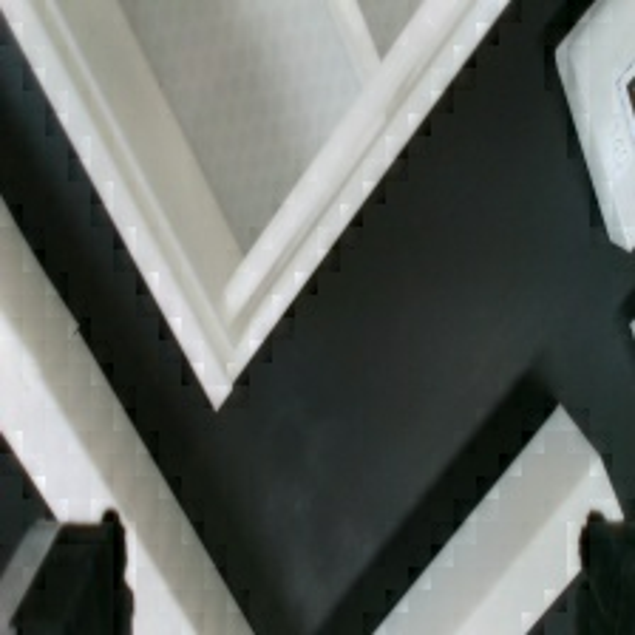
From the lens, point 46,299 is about 18.2 cm away.
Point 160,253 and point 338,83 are 8.4 cm apart.
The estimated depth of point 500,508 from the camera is 19.9 cm.
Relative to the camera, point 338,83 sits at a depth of 17.8 cm.
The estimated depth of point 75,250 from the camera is 18.5 cm.
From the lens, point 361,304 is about 19.4 cm away.
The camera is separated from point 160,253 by 12.9 cm.
